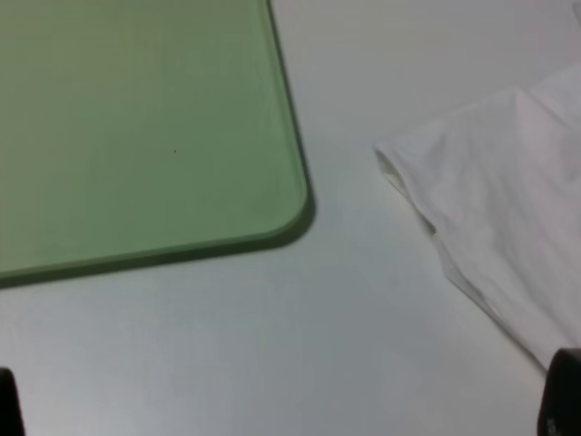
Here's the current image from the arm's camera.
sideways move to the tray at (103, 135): 10.9 centimeters left.
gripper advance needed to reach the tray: 34.1 centimeters.
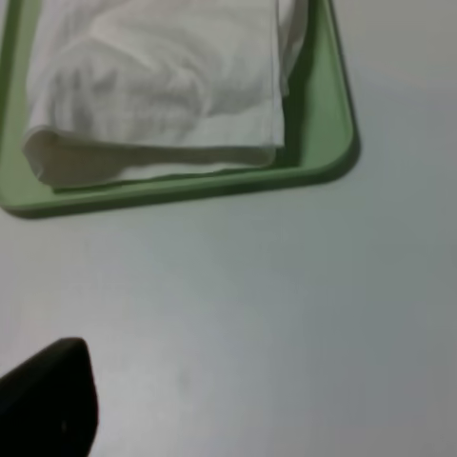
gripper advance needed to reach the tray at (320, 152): 29.3 centimeters.
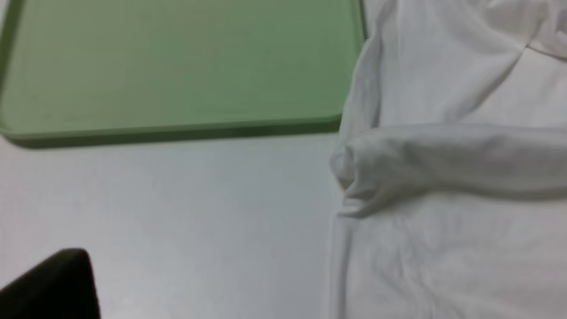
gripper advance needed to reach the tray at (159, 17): 33.9 centimeters.
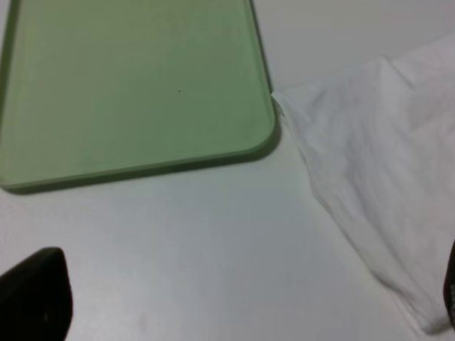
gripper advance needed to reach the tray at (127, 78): 34.1 centimeters.
